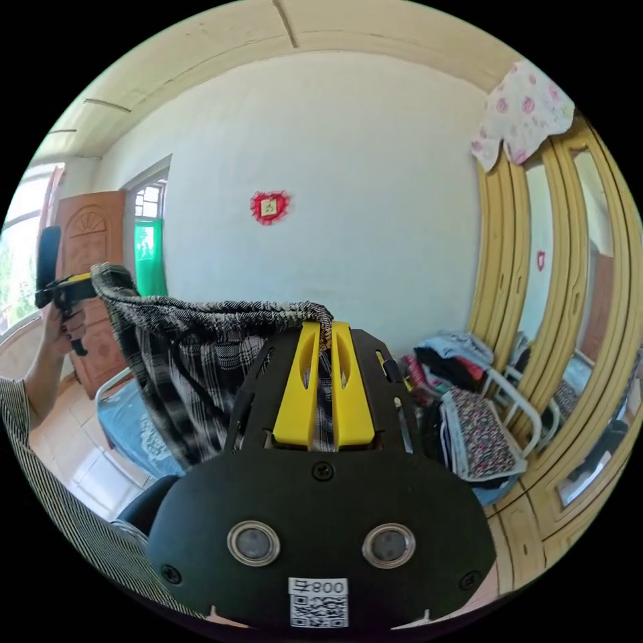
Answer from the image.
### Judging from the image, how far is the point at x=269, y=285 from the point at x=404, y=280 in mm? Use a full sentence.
From the point at x=269, y=285 to the point at x=404, y=280 it is 897 millimetres.

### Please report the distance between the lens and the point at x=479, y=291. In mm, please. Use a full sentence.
The point at x=479, y=291 lies at roughly 1055 millimetres from the camera.

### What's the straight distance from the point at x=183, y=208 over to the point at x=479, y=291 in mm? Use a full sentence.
The point at x=479, y=291 lies at a distance from the point at x=183, y=208 of about 2332 millimetres.

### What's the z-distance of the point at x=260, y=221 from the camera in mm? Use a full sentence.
The z-distance from the camera to the point at x=260, y=221 is 1090 millimetres.

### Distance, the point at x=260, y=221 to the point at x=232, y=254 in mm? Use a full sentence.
The point at x=260, y=221 and the point at x=232, y=254 are 302 millimetres apart.

